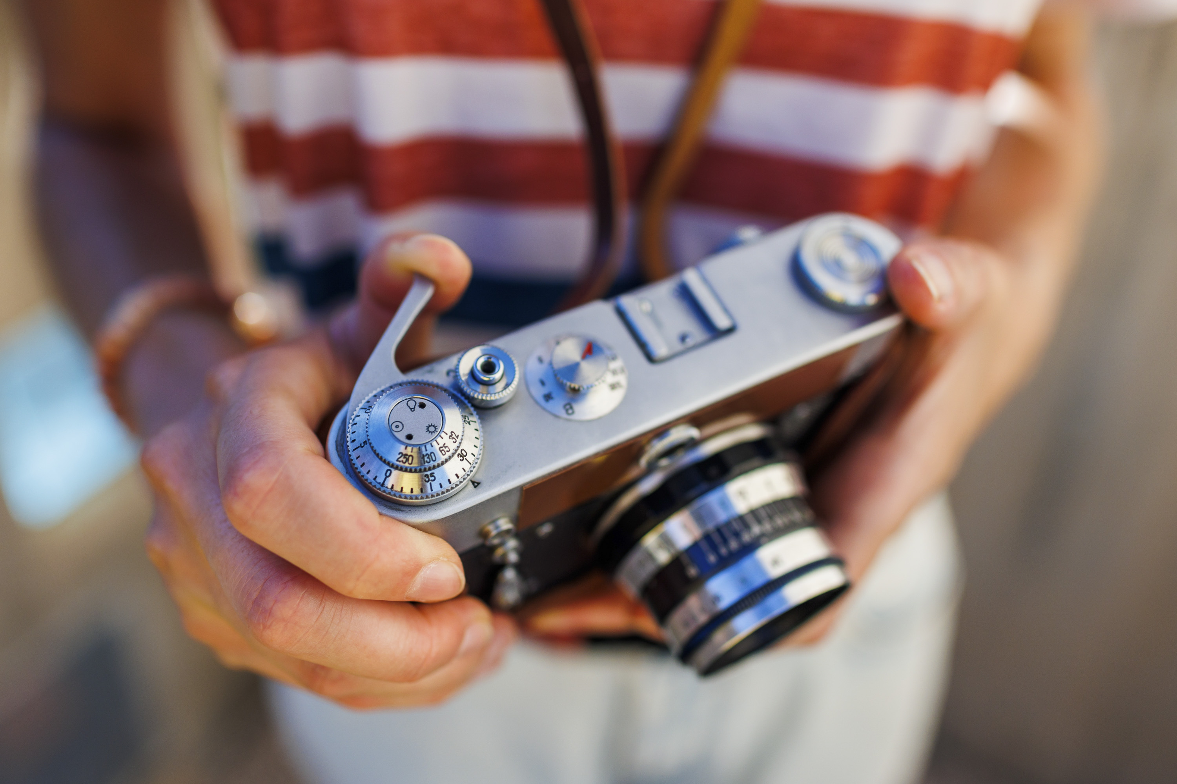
Of the silver camera top plate seen at (657, 386) and pixel (891, 409), the one nearer the lens is the silver camera top plate seen at (657, 386).
Of the vintage film camera seen at (638, 435) and pixel (326, 277), the one nearer the lens is the vintage film camera seen at (638, 435).
The distance between the camera and the lens barrel seen at (723, 547) comes out to 0.235 metres.
A string stretched from the silver camera top plate seen at (657, 386) to the vintage film camera seen at (638, 435) would measure 0.012 metres.
